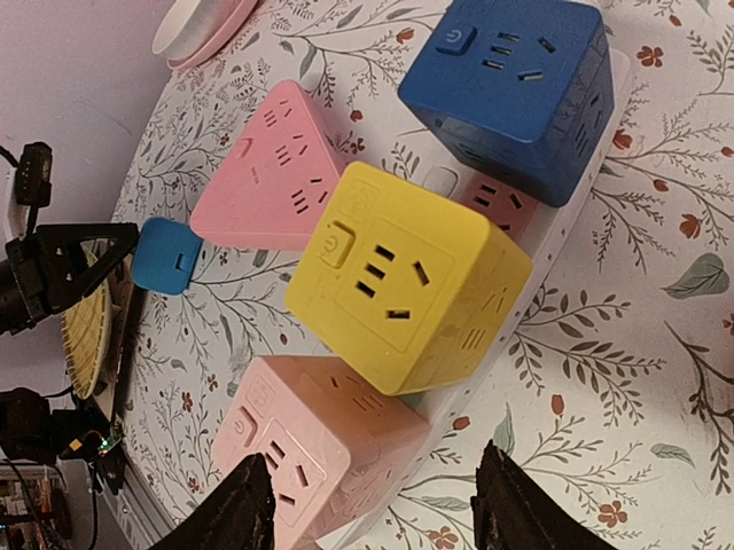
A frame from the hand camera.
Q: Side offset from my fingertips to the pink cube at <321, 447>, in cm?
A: left: 1.7 centimetres
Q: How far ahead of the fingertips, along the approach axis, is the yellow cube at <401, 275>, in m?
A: 0.040 metres
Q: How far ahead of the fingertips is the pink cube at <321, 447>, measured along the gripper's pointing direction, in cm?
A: 2.1 centimetres
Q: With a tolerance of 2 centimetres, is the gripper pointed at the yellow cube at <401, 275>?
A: no
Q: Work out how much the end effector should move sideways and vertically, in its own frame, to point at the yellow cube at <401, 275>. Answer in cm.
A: right: 0.8 centimetres, up: 3.8 centimetres
